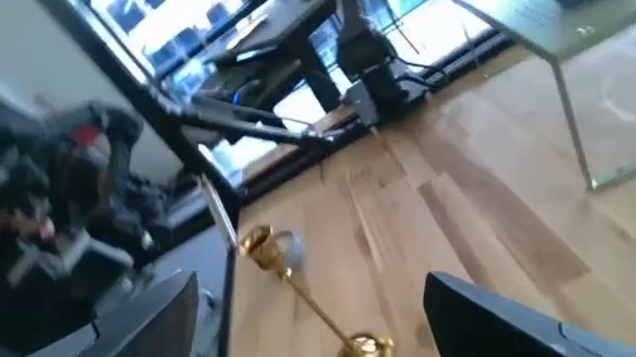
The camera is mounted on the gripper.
### Give the distance from the end effector fingertips to the shiny gold-brass candlestick @ 366,356. A rough figure will do.
That's about 0.34 meters.

